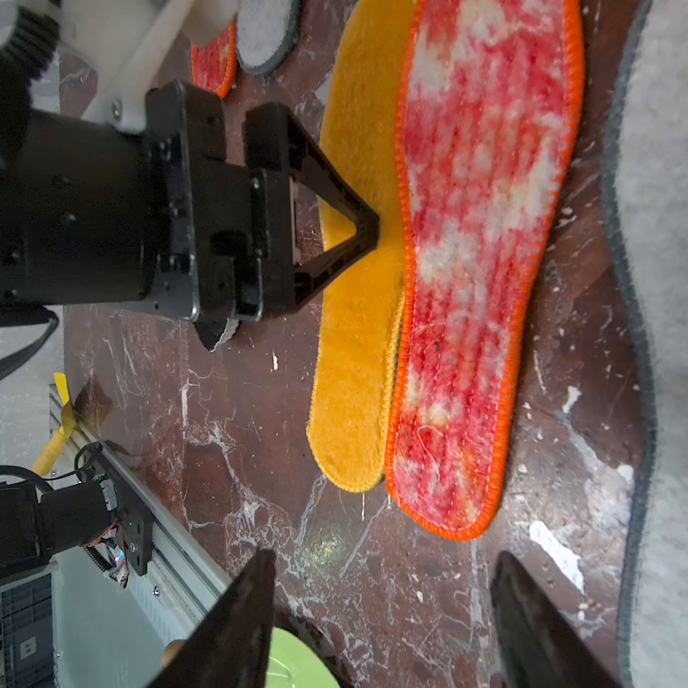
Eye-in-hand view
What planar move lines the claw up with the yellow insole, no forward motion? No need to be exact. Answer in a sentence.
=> The end effector points straight at the yellow insole after shifting 10 millimeters left and 19 millimeters up.
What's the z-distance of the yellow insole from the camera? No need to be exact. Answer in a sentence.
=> The distance from the camera to the yellow insole is 201 millimeters.
